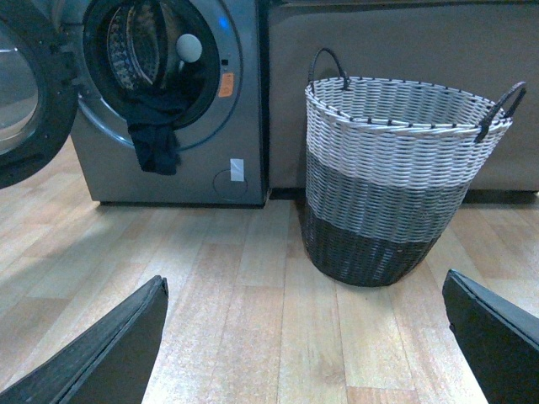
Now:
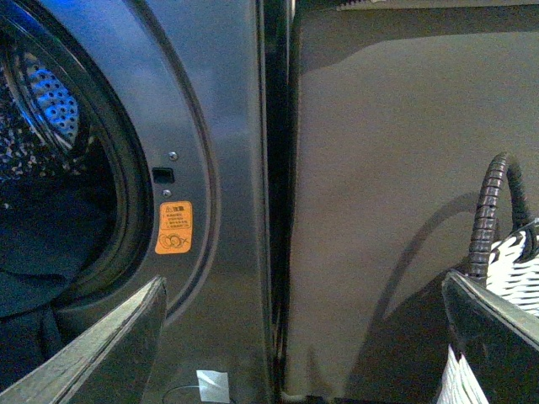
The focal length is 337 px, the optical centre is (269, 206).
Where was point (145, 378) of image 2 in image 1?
on the gripper
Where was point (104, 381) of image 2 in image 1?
on the gripper
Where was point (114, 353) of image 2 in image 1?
on the gripper
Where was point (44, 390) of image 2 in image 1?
on the gripper
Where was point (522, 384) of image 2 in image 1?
on the gripper
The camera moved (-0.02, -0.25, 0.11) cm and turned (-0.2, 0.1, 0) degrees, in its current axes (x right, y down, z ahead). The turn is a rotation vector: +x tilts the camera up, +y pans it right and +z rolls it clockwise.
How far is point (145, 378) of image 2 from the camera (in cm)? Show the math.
In image 1: it moves with the camera, so can't triangulate
Depth ≈ 8.7 cm
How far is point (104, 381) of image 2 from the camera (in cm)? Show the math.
In image 1: it moves with the camera, so can't triangulate
Depth ≈ 6.9 cm
